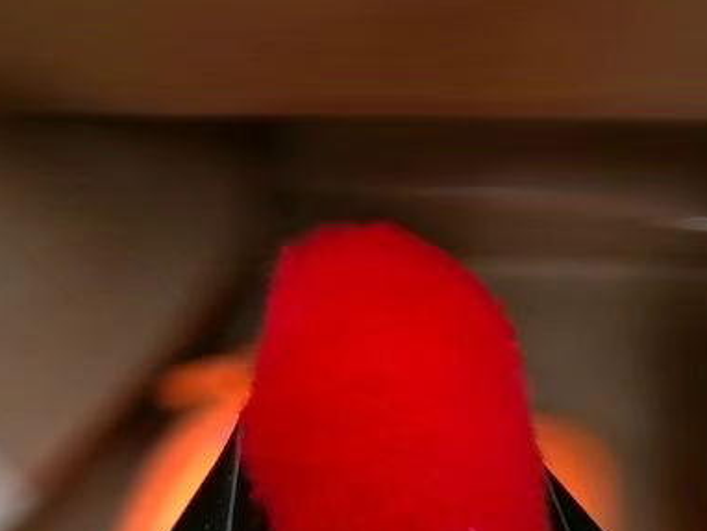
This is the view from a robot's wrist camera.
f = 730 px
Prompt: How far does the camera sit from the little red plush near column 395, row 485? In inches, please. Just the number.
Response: 2.3

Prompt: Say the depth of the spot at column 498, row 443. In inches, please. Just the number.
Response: 2.6

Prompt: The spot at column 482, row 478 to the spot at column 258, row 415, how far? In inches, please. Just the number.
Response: 0.9

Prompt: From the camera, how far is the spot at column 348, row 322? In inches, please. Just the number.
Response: 2.8

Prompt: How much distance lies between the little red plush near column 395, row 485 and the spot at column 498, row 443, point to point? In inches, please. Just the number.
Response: 0.5

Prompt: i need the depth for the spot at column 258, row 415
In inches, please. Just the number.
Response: 2.8

